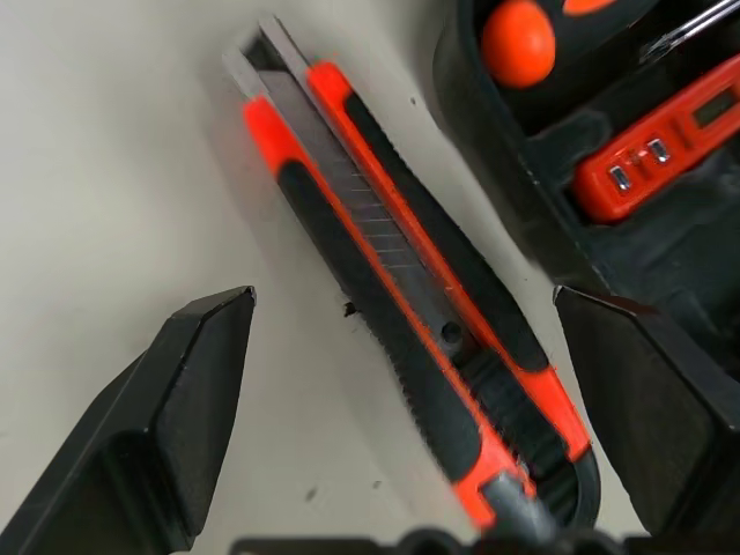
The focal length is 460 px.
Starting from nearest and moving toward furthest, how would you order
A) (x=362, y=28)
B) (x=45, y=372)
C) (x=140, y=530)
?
1. (x=140, y=530)
2. (x=45, y=372)
3. (x=362, y=28)

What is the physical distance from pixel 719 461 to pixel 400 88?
4.36 inches

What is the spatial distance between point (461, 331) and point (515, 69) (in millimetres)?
72

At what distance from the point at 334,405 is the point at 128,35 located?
0.362ft

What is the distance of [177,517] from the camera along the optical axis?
0.066 metres

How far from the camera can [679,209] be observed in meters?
0.132

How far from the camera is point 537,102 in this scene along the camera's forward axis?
0.132 metres

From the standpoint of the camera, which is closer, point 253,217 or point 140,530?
point 140,530

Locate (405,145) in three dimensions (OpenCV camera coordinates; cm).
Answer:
(1.0, -3.8, 12.7)

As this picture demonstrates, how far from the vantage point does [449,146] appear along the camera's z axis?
129 mm

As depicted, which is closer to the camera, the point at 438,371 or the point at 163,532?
the point at 163,532

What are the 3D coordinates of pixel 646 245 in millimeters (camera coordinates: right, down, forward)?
(79, -10, 128)

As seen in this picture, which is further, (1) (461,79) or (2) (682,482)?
(1) (461,79)

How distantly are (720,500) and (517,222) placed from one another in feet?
0.263

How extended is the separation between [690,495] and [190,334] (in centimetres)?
7.7

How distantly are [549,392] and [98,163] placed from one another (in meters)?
0.129

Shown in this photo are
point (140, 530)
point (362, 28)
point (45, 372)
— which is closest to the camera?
point (140, 530)

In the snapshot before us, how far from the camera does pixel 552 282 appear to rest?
0.132m

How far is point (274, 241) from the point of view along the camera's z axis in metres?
0.120

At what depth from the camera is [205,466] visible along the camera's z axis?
0.238 ft

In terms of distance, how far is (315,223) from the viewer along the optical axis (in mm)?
116

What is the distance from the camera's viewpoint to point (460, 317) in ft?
0.388

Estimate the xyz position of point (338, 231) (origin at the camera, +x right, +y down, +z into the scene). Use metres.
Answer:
(-0.008, -0.012, 0.116)
